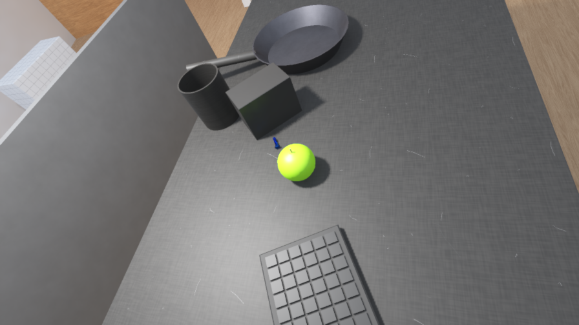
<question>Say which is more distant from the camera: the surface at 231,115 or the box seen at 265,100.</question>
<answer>The surface at 231,115</answer>
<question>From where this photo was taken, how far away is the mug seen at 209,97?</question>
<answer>593 mm</answer>
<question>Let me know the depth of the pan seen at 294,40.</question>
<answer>777 mm</answer>
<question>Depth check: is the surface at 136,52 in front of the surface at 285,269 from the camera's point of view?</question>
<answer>No</answer>
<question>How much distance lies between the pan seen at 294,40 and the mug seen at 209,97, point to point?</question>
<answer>317 mm</answer>
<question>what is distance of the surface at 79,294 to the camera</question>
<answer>793 mm</answer>
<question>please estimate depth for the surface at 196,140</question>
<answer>669 mm</answer>
